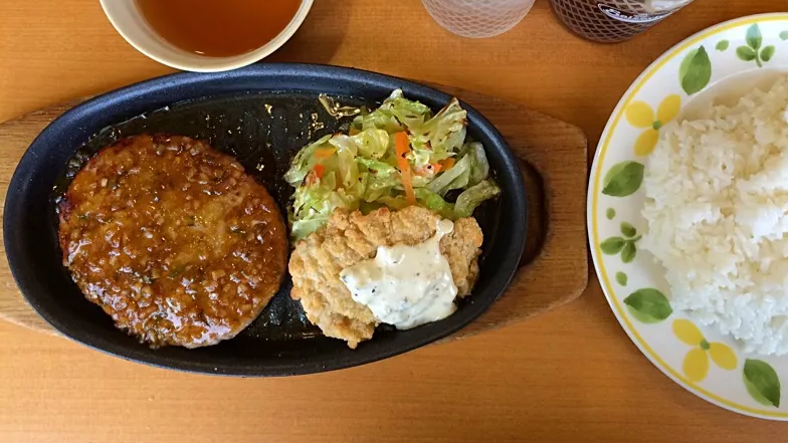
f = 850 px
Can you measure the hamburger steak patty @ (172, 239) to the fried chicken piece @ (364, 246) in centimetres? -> 10.1 cm
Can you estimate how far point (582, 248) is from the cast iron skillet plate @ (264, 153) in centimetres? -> 17.4 cm
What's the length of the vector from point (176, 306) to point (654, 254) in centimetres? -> 24.4 cm
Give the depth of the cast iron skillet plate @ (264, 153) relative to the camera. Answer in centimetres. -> 44.4 cm
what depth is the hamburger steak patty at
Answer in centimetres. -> 42.8 cm
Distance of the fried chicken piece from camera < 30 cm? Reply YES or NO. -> NO
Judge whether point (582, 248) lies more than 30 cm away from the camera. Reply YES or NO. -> YES
